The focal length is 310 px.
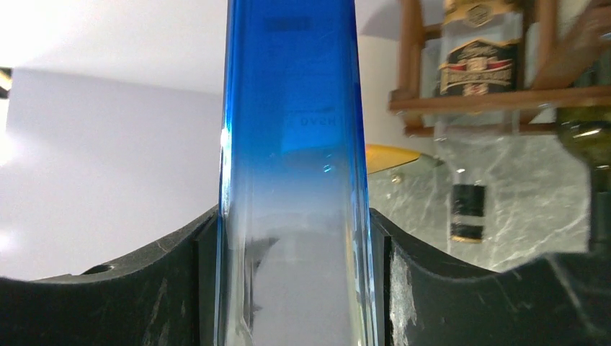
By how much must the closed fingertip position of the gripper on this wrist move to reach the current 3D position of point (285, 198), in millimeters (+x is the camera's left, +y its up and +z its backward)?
(4, 8, 24)

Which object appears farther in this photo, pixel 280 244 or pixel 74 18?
pixel 74 18

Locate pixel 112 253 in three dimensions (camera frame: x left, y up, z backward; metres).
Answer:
(0.522, -0.215, -0.812)

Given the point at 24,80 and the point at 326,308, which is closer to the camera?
the point at 326,308

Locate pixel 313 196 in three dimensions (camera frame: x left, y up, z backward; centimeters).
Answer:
(-0.1, -1.0, -12.6)

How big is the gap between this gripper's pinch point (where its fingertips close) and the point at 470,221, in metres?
0.20

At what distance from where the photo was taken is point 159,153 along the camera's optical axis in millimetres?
875

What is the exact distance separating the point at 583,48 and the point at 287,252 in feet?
0.53

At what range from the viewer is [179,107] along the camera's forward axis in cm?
90.5

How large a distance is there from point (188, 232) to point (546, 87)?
9.61 inches

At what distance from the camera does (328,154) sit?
0.13 metres

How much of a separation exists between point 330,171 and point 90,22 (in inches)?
27.11

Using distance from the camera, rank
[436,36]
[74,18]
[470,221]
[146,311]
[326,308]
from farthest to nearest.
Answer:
[74,18], [436,36], [470,221], [326,308], [146,311]

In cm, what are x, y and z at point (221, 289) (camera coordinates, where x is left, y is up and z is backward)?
(3.2, -4.3, -11.3)

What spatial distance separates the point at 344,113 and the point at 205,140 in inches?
33.42

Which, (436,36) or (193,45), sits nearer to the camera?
(436,36)

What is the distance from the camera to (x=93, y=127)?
2.752ft

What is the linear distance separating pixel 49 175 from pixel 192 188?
0.35m

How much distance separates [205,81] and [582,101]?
0.81 m

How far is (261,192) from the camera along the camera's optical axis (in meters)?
0.13

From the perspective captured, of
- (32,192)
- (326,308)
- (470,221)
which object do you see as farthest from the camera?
(32,192)

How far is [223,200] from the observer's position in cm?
12.6

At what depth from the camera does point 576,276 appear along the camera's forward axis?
0.104ft

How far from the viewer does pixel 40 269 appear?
0.77 m

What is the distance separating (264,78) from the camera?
132 mm

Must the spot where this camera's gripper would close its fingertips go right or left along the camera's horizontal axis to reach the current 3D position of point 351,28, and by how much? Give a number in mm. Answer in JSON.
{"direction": "right", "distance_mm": 24}

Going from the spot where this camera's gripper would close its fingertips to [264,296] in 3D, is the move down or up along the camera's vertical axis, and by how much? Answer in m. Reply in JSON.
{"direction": "down", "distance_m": 0.029}
